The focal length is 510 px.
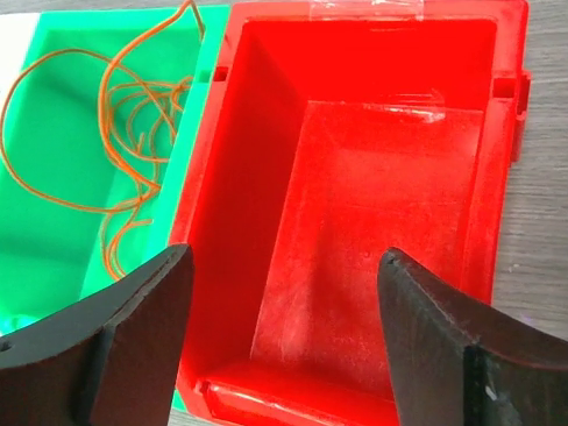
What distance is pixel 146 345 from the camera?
0.104m

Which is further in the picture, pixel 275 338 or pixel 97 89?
pixel 97 89

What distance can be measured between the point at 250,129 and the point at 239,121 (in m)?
0.011

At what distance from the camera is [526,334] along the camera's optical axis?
82 millimetres

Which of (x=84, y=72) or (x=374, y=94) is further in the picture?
(x=84, y=72)

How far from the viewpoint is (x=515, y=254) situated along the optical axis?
223 mm

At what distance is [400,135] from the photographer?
0.830 ft

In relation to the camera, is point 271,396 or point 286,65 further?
point 286,65

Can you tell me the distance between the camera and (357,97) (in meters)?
0.256

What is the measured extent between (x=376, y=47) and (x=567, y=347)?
0.513 feet

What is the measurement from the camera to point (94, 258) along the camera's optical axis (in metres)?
0.304

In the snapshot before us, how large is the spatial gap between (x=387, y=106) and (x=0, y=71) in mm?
245

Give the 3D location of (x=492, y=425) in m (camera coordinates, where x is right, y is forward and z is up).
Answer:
(0.027, 0.066, -0.028)

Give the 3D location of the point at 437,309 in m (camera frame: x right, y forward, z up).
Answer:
(0.029, 0.094, -0.018)

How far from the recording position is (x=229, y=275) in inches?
9.01

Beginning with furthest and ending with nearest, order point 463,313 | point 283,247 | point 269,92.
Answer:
point 283,247, point 269,92, point 463,313

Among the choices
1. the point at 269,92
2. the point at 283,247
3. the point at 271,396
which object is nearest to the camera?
the point at 271,396

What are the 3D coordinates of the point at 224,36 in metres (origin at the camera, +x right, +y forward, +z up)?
(-0.026, 0.215, 0.076)

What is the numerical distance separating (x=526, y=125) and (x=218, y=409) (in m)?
0.189

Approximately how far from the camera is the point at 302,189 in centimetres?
26.7

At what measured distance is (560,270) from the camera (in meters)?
0.215

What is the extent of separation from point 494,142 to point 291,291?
0.131 m

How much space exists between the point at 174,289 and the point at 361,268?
5.36 inches
